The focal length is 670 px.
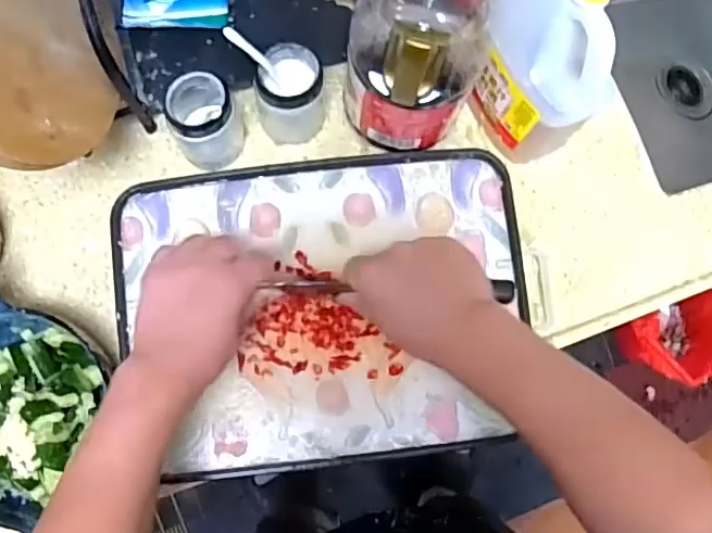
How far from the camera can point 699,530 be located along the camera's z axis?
0.32 metres

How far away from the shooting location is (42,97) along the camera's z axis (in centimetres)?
45.7

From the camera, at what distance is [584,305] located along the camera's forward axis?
2.157 ft

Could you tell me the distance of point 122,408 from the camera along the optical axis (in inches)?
16.63

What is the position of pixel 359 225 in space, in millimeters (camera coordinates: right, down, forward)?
(4, -40, 649)

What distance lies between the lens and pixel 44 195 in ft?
2.13

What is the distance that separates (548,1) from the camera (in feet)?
1.63

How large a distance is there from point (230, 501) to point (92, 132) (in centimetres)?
108.2

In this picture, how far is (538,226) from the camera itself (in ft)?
2.19

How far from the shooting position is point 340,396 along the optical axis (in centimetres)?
61.5

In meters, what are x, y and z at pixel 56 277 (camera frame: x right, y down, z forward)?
(-0.307, 0.003, 0.641)

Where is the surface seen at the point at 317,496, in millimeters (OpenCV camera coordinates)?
(-83, 492, 1379)

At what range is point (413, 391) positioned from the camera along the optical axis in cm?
61.8
